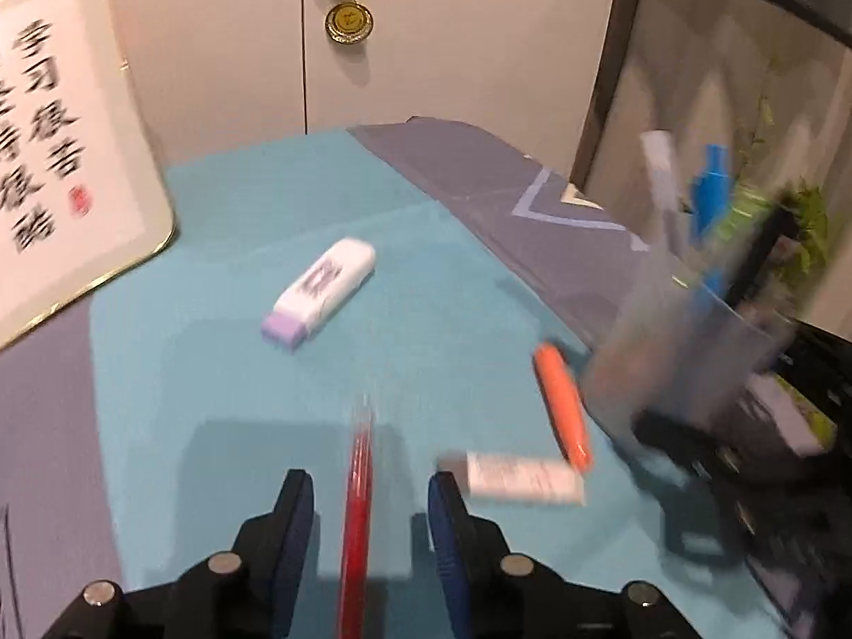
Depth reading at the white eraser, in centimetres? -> 15.8 centimeters.
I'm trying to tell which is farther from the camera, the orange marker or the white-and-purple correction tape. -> The white-and-purple correction tape.
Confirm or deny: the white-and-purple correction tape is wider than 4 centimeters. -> No.
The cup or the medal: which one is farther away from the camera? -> The medal.
